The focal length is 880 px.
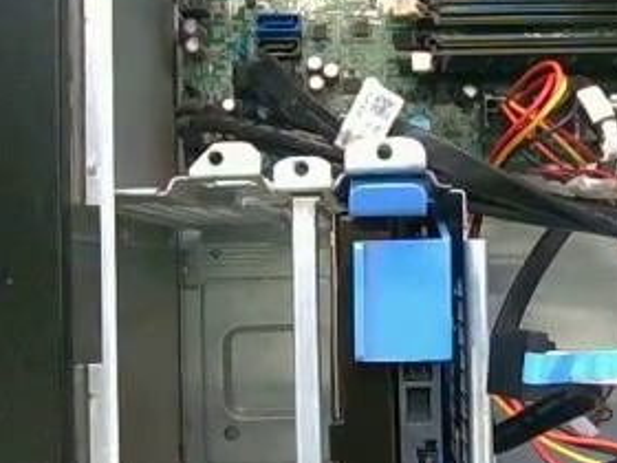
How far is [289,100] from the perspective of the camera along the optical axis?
0.891 feet

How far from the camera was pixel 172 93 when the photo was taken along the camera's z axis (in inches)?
12.83

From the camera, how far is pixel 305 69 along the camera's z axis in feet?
1.082

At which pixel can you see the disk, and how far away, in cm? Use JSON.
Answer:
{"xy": [399, 300], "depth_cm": 18.6}

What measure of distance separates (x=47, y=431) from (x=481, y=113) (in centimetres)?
20.4

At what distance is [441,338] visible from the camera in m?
0.186

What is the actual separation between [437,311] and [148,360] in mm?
135

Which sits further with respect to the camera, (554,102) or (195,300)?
(195,300)

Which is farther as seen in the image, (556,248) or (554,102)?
(556,248)

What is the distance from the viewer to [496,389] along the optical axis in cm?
17.5

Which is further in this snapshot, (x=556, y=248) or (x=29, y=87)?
(x=556, y=248)

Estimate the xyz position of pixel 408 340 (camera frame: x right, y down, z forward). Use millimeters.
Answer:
(22, 23, 186)

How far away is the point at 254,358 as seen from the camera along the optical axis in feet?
1.123

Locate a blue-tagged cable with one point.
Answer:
(585, 367)

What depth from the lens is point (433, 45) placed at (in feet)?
1.026

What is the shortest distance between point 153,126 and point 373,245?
0.130 metres

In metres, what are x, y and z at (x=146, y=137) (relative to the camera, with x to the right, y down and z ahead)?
(-0.050, -0.029, 0.283)

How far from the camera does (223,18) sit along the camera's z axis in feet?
1.098

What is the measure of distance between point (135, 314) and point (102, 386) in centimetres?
9.9
